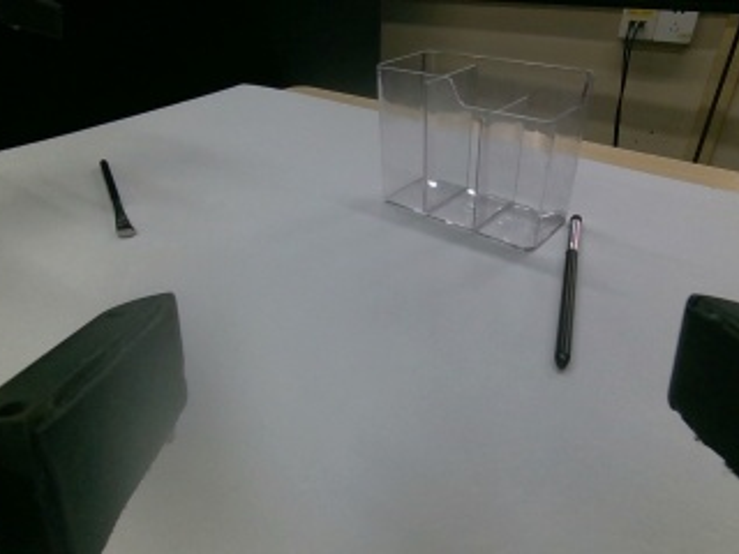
From the viewpoint of this photo, the spot at [211, 534] is 18 cm away.
The distance between the lens and the spot at [10, 481] is 5 cm.
Judging by eye, the spot at [647, 141] is 139 cm from the camera.
The spot at [12, 250] has a depth from the camera of 36 cm.
Relative to the camera, the spot at [123, 393] sits at a depth of 7 cm.
From where the picture was taken, the spot at [638, 428] is about 21 cm away.
